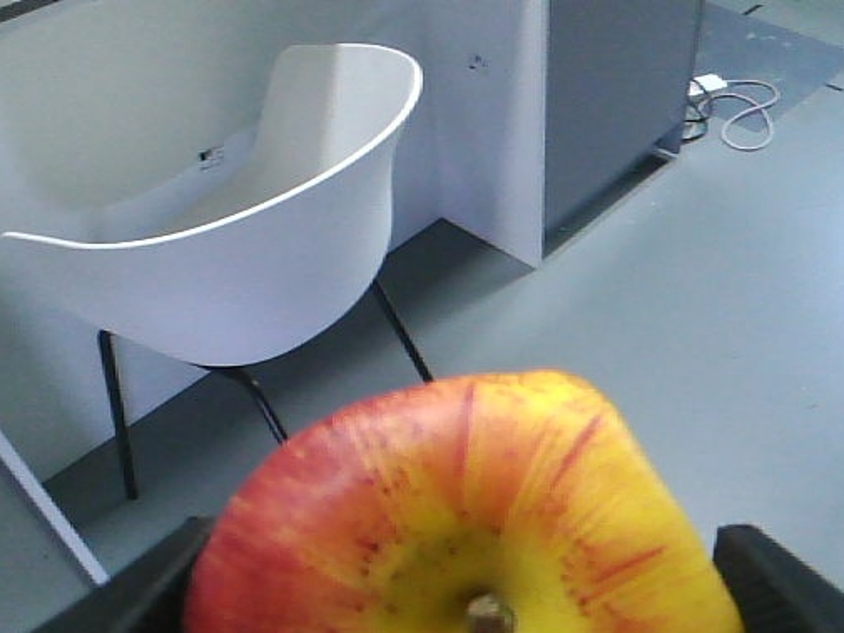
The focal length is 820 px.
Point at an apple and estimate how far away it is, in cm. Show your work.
Pixel: (465, 583)
Endpoints: (193, 586), (722, 586)
Apparent size = 722 − 193 = 529 px
True size ≈ 6.4 cm
Depth = focal length × true size / apparent size = 820 × 6.4 / 529 = 9.9 cm
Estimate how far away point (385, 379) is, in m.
1.694
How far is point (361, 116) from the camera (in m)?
1.231
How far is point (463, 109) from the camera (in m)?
1.783
